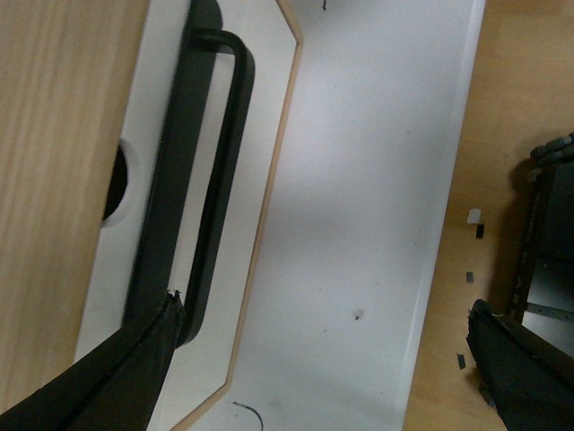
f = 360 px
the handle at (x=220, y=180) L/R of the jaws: left
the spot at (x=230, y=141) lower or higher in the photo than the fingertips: higher
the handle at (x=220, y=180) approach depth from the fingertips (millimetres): 89
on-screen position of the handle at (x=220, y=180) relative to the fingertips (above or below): above
